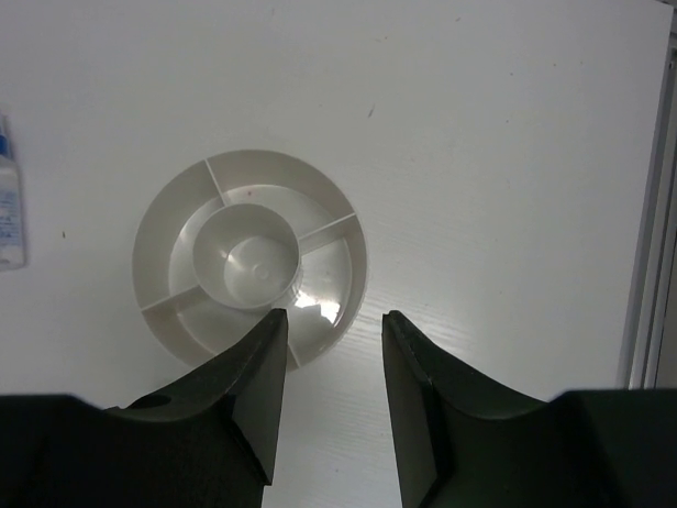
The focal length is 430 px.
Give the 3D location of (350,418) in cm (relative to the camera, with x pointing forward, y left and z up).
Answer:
(34.9, -0.9, -13.3)

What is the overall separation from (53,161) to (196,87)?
0.14 m

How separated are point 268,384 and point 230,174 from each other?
8.22 inches

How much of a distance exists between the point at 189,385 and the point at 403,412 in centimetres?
5.1

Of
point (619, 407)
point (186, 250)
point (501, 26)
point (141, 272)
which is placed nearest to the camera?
point (619, 407)

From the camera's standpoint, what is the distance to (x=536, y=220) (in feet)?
1.28

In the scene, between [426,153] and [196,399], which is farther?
[426,153]

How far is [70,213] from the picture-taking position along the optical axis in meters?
0.36

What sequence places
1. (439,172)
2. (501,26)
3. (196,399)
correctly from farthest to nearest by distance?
(501,26)
(439,172)
(196,399)

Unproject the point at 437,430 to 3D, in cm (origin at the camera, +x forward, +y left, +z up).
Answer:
(6.9, -1.6, -2.8)

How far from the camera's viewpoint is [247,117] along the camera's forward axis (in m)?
0.38

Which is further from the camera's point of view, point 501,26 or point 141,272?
point 501,26

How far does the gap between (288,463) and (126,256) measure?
21.2 centimetres

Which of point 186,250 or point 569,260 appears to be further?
point 569,260

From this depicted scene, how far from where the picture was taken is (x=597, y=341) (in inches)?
14.83

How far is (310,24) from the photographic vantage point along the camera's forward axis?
0.40 metres

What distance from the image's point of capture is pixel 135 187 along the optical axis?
364 mm

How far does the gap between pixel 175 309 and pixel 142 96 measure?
0.685 feet

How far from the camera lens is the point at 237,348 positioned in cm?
10.6

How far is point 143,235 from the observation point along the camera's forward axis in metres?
0.27

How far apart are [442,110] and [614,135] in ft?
0.56

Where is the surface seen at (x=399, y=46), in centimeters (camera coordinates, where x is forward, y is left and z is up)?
(40.6, -5.7, 19.5)

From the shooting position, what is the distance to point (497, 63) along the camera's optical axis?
0.41 m
